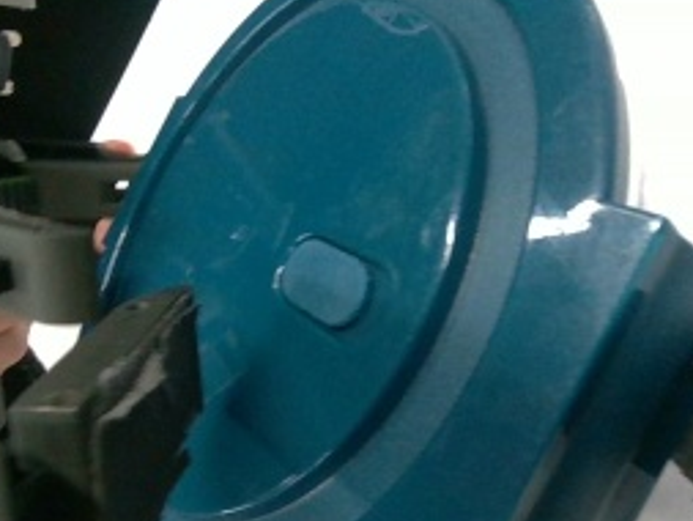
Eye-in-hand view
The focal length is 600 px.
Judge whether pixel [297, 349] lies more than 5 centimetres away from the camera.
yep
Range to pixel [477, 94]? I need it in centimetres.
approximately 9.2 centimetres
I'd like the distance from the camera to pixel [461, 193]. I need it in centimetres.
approximately 8.5 centimetres
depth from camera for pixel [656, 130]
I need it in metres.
approximately 0.143 metres
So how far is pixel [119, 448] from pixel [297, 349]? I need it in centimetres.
approximately 3.7 centimetres
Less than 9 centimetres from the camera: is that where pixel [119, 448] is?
yep
